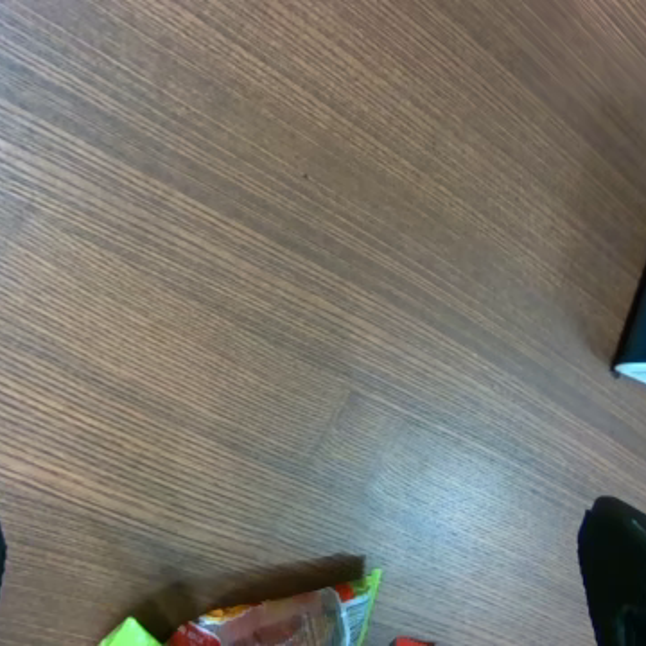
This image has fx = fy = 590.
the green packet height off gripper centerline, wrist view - 0.17 m down
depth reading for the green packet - 0.27 m
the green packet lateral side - right
